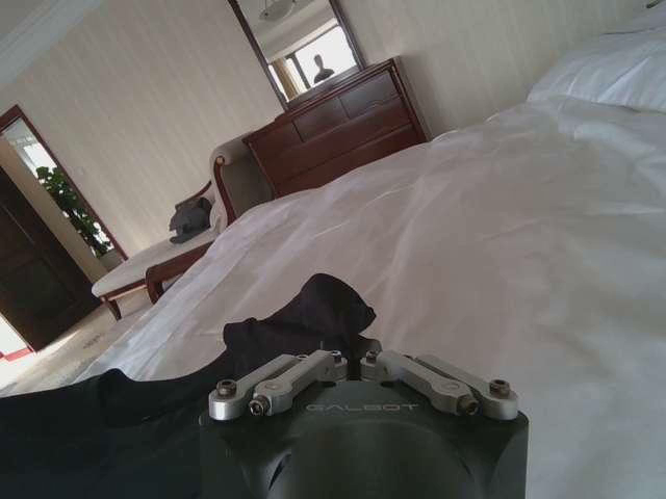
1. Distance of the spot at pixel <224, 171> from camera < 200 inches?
yes
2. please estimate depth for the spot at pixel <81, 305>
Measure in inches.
178.9 inches
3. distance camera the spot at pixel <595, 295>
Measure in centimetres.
31.6 centimetres
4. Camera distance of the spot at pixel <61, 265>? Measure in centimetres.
448.2 centimetres
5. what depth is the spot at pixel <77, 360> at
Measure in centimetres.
313.8 centimetres
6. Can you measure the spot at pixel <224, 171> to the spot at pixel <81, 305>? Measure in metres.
2.971 metres
